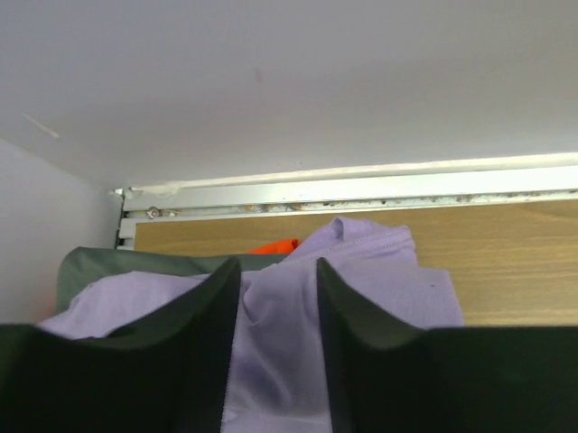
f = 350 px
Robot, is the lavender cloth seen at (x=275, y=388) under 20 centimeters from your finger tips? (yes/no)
yes
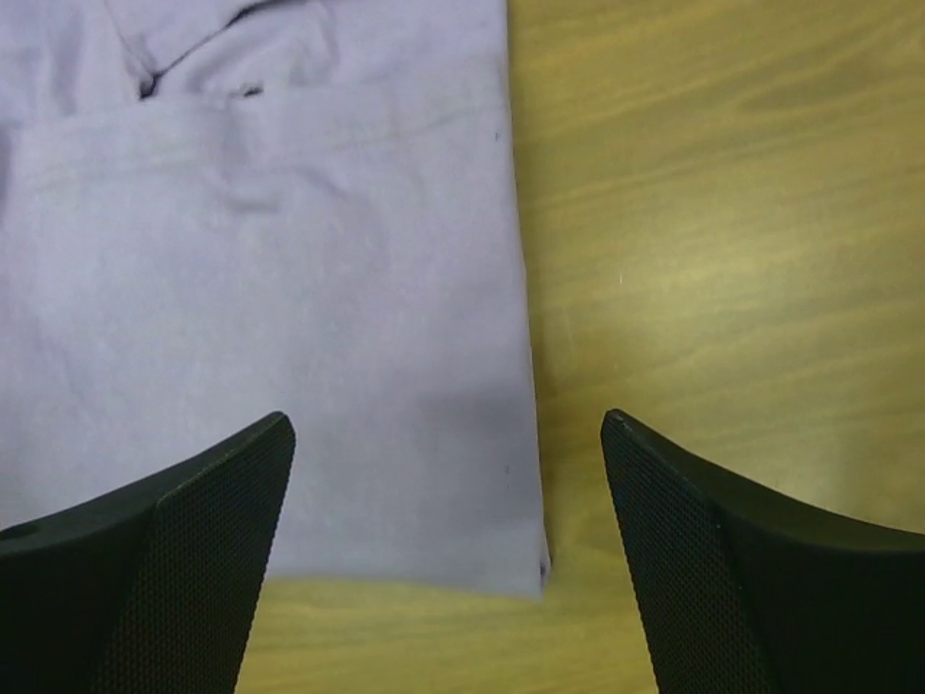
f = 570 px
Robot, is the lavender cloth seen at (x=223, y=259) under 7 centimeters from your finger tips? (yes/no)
no
